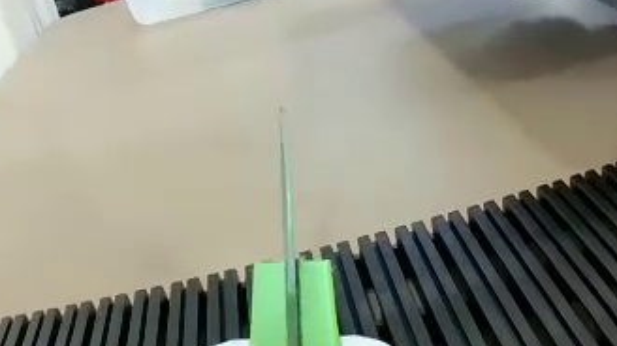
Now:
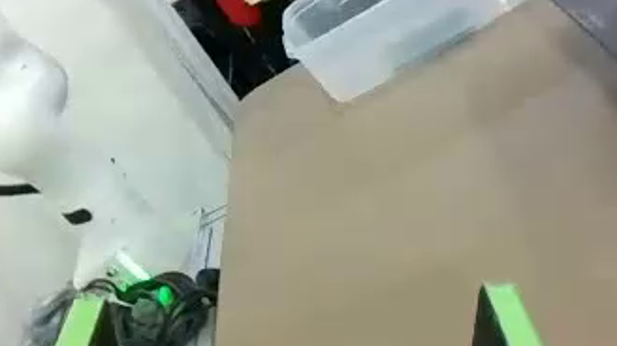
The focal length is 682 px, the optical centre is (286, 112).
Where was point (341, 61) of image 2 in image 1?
out of view
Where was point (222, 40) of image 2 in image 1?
hidden
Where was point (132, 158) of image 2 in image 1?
out of view
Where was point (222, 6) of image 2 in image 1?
out of view
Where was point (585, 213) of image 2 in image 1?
[339, 113]
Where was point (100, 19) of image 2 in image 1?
out of view
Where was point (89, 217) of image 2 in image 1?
out of view
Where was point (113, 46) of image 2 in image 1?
out of view
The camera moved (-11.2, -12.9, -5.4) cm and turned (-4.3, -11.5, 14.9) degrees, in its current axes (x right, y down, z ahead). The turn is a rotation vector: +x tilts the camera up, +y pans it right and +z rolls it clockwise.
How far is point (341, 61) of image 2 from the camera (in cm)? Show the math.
In image 1: out of view, so can't triangulate
Estimated depth ~ 82.2 cm
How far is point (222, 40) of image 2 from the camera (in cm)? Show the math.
In image 1: hidden, so can't triangulate
Estimated depth ~ 241.1 cm
